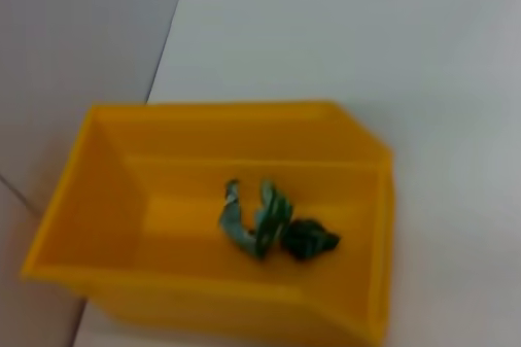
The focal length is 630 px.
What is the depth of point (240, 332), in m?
0.45
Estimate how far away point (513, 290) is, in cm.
42.9
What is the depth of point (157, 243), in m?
0.53
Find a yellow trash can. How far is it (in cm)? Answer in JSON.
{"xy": [131, 237], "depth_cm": 52.4}
